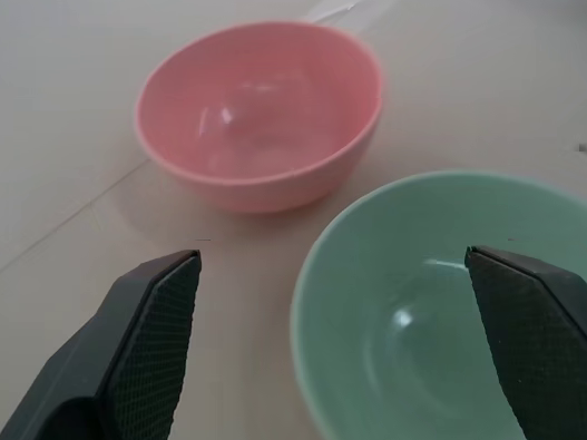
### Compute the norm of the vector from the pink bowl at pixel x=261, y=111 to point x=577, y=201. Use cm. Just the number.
19.4

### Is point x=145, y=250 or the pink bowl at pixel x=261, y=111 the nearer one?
point x=145, y=250

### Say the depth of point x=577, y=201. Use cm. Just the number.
16.9

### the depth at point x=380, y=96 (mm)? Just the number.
221

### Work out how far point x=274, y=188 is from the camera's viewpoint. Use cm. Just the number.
20.6

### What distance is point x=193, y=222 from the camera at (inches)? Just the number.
10.3

